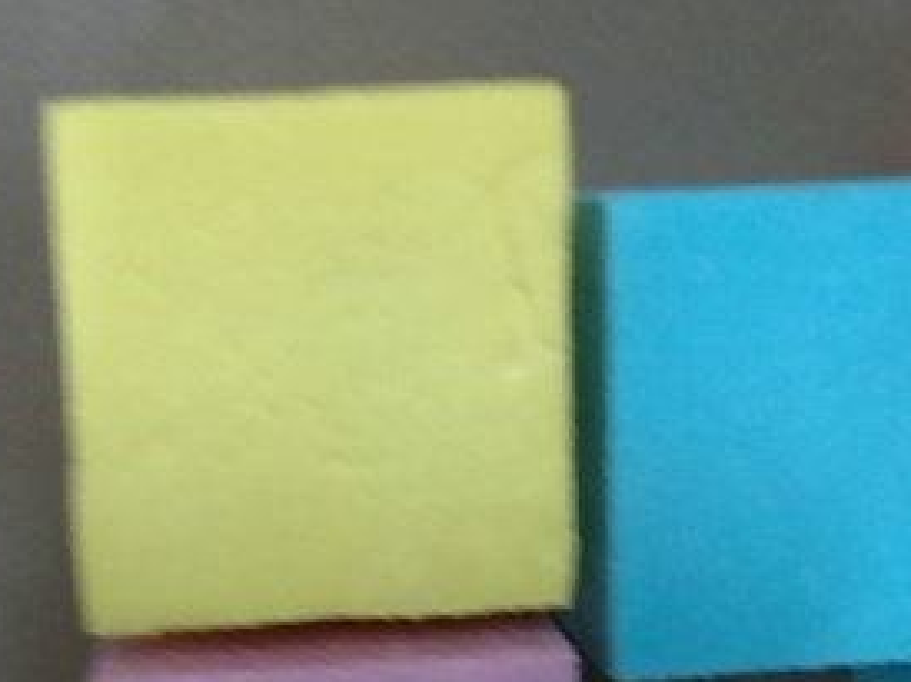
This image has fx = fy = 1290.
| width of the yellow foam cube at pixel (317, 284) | 0.057 metres |
